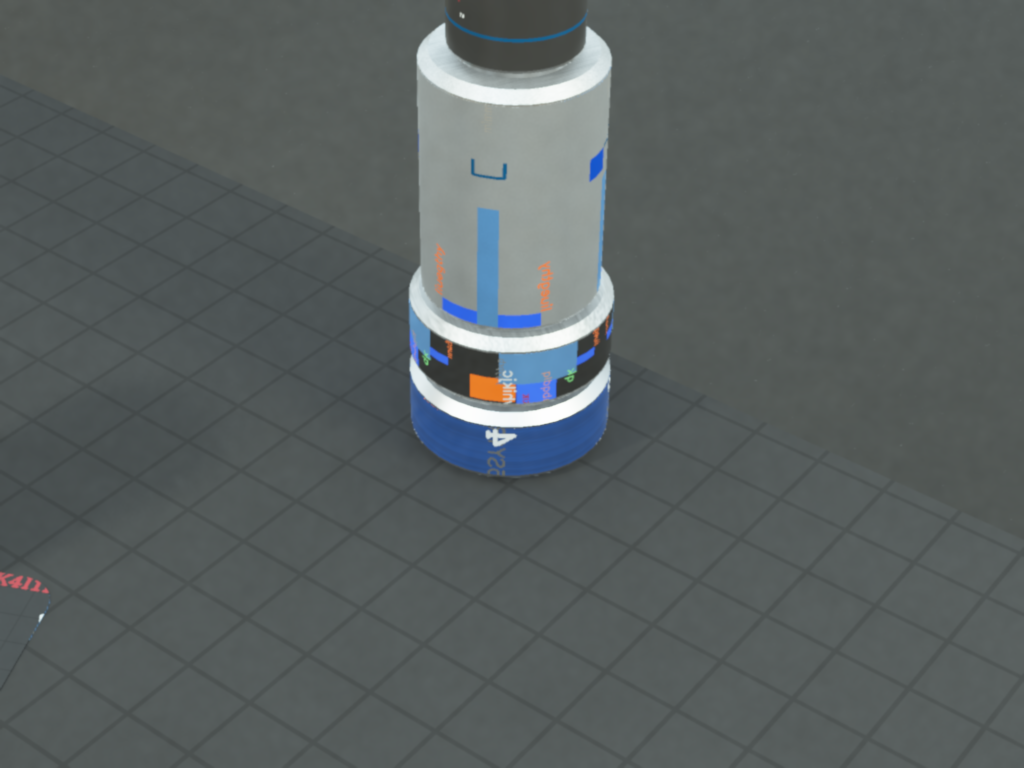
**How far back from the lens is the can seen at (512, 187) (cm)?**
Maybe 74.2 centimetres.

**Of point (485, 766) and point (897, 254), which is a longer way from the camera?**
That would be point (897, 254).

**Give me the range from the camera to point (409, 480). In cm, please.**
82.3 centimetres from the camera.

